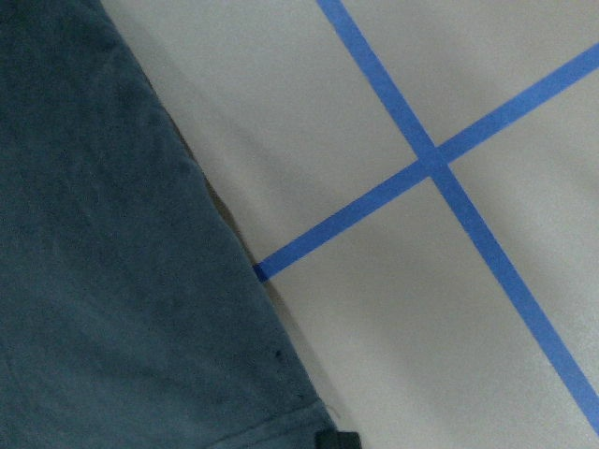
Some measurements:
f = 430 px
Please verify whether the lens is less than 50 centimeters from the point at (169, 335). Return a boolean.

true

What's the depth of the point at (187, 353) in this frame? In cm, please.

In this image, the depth of the point at (187, 353) is roughly 22.2 centimeters.

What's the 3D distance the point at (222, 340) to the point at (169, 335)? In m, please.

As the crow flies, the point at (222, 340) to the point at (169, 335) is 0.029 meters.

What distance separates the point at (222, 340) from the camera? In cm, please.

Seen from the camera, the point at (222, 340) lies at a depth of 21.8 centimeters.

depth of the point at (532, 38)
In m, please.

The point at (532, 38) is at a depth of 0.209 meters.

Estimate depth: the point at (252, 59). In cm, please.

The camera is separated from the point at (252, 59) by 23.0 centimeters.

